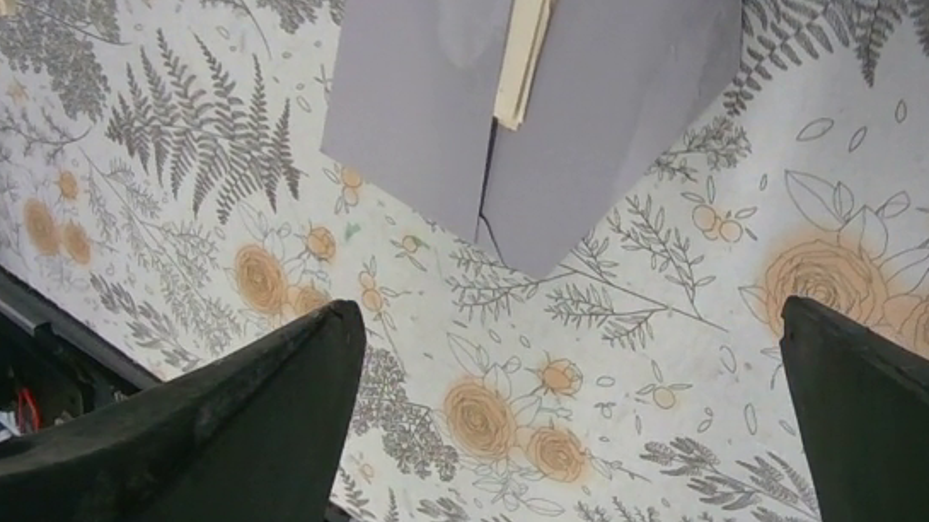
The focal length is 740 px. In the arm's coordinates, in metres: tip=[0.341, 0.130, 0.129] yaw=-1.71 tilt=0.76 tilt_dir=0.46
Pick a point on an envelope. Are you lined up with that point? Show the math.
Envelope: at (520, 188)
Going straight down, the gripper lands at: (745, 188)
Error right in the image: about -0.091 m
Error up in the image: about -0.009 m
Image right, in the arm's axes = (cos(yaw), sin(yaw)) = (cos(-1.71), sin(-1.71)) = (-0.139, -0.990)
Image up, in the arm's axes = (-sin(yaw), cos(yaw)) = (0.990, -0.139)
Move = error right * image right + error up * image up = -0.091 * (-0.139, -0.990) + (-0.009) * (0.990, -0.139) = (0.004, 0.091) m
New position = tip + move = (0.341, 0.130) + (0.004, 0.091) = (0.345, 0.221) m
Length of the move = sqrt(0.004^2 + 0.091^2) = 0.091 m
Lined up (within 0.02 m)? 0.091 >= 0.02, so no
